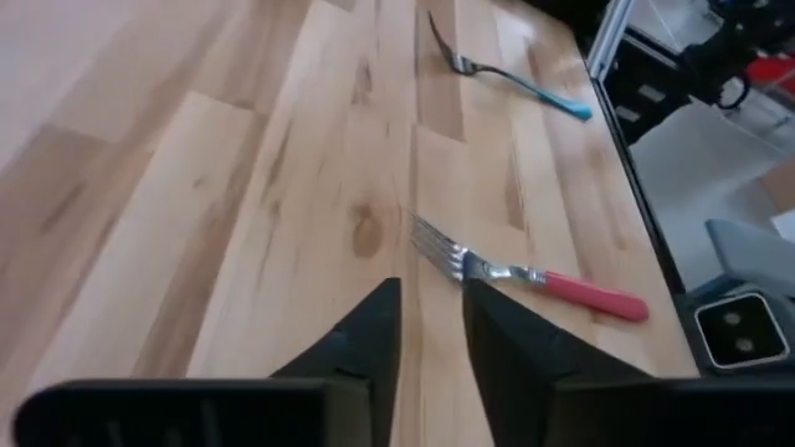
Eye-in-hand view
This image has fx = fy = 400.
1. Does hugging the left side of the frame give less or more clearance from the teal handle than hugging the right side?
more
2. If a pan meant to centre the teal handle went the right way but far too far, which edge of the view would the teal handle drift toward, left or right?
left
